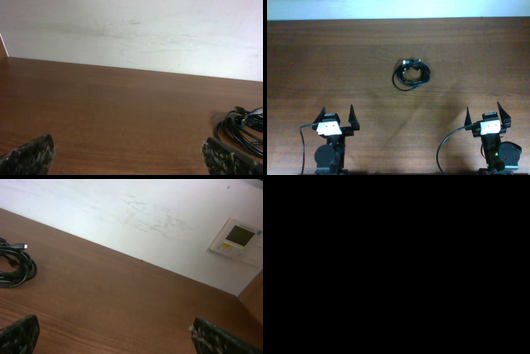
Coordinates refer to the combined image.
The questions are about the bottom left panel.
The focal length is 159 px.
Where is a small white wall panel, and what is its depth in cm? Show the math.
Pixel: (237, 238)
Endpoints: (235, 259), (250, 226)
Size in the image = sqrt((250 - 235)^2 + (259 - 226)^2) = 36 px
Actual size ≈ 12.6 cm
Distance = focal length * actual size / size in the image = 159 * 12.6 / 36 = 55.6 cm
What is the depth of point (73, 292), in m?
0.351
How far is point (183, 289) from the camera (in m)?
0.554
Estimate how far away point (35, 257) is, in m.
0.411
